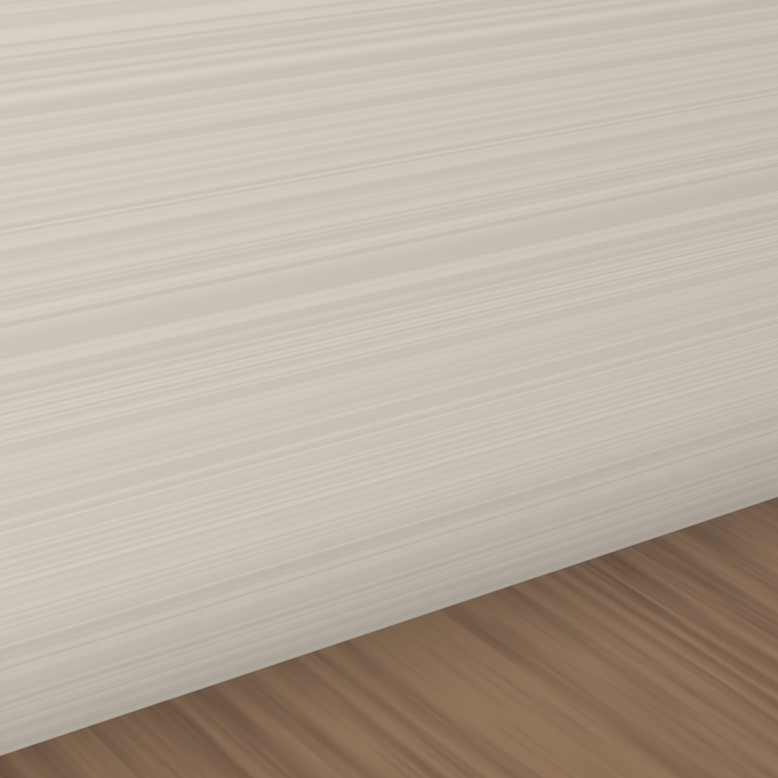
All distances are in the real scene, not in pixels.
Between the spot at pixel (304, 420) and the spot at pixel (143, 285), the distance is 5.4 centimetres.
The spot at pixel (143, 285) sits 43.2 centimetres from the camera.
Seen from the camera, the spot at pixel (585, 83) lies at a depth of 48.9 centimetres.
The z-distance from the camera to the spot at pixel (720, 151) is 52.3 centimetres.
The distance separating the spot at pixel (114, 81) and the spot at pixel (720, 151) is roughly 16.7 centimetres.
